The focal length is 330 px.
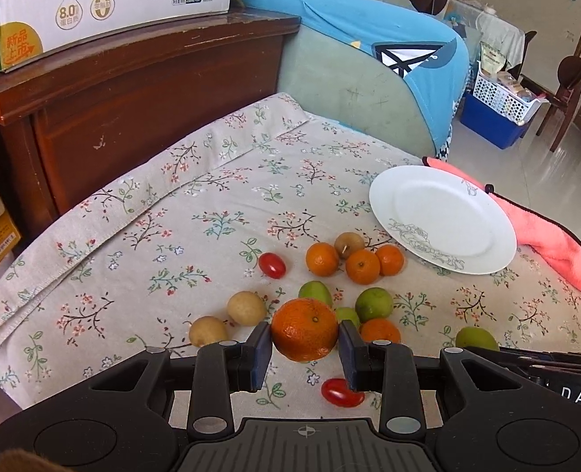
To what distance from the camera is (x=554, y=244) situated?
369 millimetres

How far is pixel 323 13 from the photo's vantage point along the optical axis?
1.577 ft

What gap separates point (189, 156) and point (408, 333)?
12.29 inches

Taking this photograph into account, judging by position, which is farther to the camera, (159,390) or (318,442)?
(159,390)

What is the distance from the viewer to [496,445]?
4.5 centimetres

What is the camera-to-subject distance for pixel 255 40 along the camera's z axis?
44.6 cm

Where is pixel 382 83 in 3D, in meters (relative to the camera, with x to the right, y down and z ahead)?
(0.154, -0.262, 0.509)

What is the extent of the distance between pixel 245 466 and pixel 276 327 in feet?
0.315

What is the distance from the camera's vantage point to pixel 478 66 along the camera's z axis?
4.888 feet

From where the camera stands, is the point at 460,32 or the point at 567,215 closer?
the point at 567,215

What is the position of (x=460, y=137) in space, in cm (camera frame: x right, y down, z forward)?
(92.0, -55.1, 158.1)

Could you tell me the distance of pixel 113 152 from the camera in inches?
12.48

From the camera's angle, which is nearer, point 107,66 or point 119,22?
point 107,66

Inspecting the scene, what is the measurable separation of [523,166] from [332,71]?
1.570 metres

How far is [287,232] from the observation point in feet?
1.139

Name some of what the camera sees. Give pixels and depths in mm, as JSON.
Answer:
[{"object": "dark wooden cabinet", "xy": [130, 112], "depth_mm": 313}, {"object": "orange mandarin", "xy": [305, 330], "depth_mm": 139}, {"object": "blue garment", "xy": [374, 32], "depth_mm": 460}]

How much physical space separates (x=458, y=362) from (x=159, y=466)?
0.270 ft

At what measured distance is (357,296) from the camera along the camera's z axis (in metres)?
0.299
